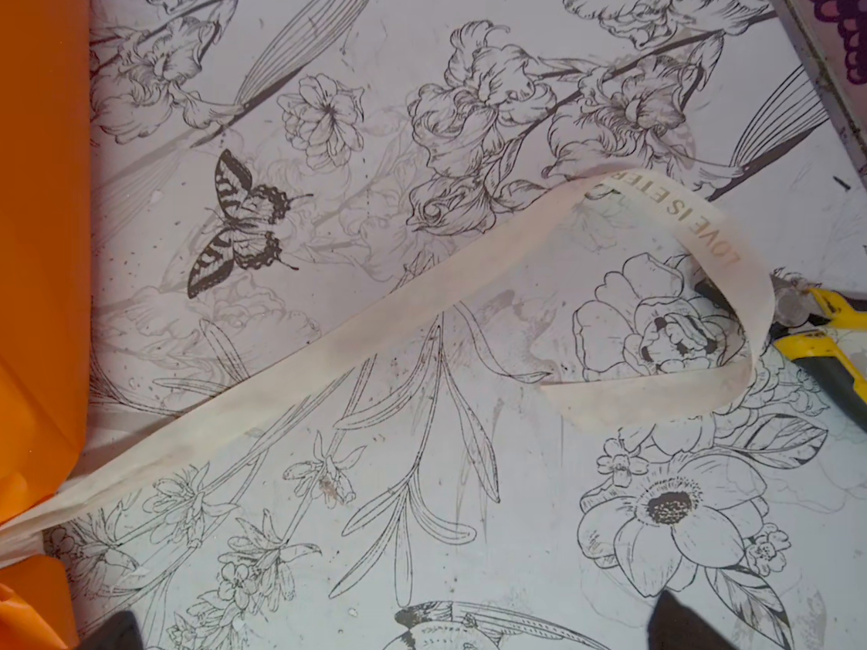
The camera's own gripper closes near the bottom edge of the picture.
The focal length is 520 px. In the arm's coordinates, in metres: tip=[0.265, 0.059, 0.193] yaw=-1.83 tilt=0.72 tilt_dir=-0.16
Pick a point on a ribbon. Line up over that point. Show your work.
Ribbon: at (311, 366)
Spot straight below the gripper: (423, 540)
Error right in the picture ≈ -0.061 m
Error up in the picture ≈ 0.089 m
Picture right, in the arm's axes = (cos(yaw), sin(yaw)) = (cos(-1.83), sin(-1.83)) = (-0.256, -0.967)
Picture up, in the arm's axes = (-sin(yaw), cos(yaw)) = (0.967, -0.256)
Move = error right × picture right + error up × picture up = -0.061 × (-0.256, -0.967) + 0.089 × (0.967, -0.256) = (0.102, 0.036) m
New position = tip + move = (0.265, 0.059) + (0.102, 0.036) = (0.367, 0.095) m
Length of the move = √(0.102² + 0.036²) = 0.108 m
Lined up to begin with (within 0.02 m)? 0.108 ≥ 0.02, so no
